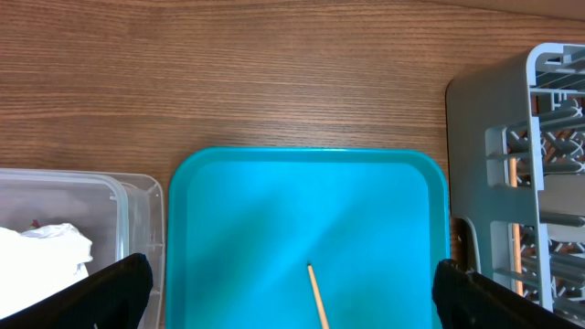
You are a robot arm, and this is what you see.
How far do the fingertips need to slide left or right to match up with the thin wooden chopstick at [309, 266]?
Right: 18 millimetres

Checking: how far is the thin wooden chopstick at [309, 266] from my camera right now?
Roughly 319 millimetres

